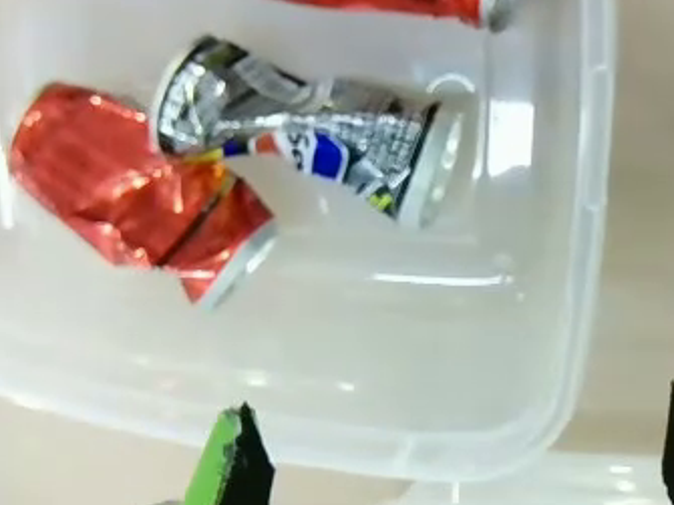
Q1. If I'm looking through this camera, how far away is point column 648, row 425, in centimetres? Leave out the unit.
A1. 35.9

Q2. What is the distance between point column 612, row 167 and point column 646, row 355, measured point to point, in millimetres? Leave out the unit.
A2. 99

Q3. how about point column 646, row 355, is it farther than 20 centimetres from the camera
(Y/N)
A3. Y

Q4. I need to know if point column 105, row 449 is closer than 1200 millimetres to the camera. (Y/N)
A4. Y

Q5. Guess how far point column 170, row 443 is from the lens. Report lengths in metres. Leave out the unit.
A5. 0.491

